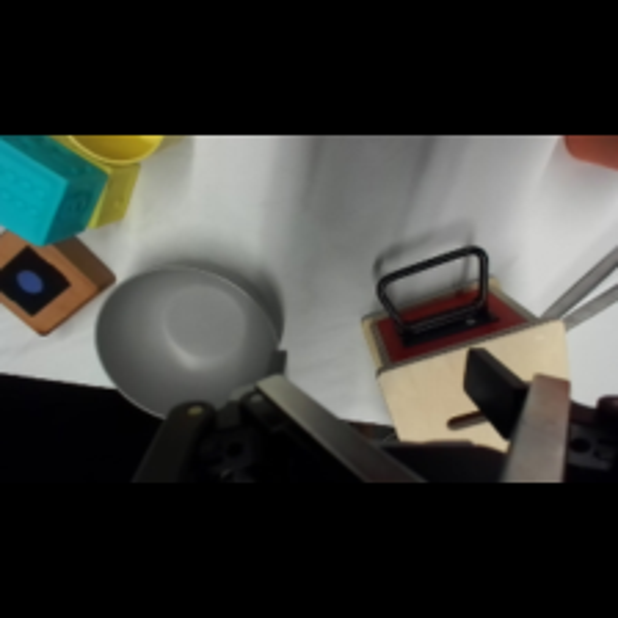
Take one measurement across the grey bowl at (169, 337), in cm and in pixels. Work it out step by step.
Real size ≈ 16.8 cm
Opposite edges: (114, 383), (247, 294)
Size in pixels = √((247 − 114)² + (383 − 294)²) = 160 px
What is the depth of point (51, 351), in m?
0.396
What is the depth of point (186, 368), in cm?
39.7
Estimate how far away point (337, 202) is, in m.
0.330
